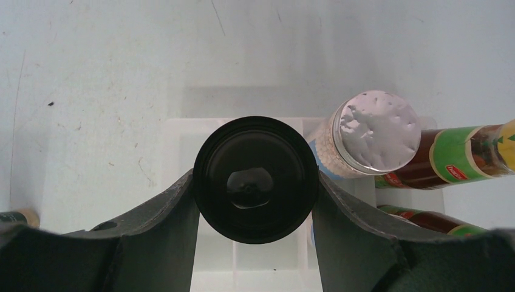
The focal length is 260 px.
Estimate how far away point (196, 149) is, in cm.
32.3
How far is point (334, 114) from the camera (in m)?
0.191
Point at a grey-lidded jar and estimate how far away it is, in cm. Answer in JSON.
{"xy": [365, 140], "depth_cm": 17.3}
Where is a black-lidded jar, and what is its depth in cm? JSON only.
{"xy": [256, 170], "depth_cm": 12.4}
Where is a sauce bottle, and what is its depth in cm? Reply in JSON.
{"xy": [464, 154], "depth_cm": 16.9}
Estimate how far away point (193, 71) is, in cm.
33.9
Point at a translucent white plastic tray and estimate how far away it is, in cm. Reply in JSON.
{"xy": [274, 267], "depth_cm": 30.5}
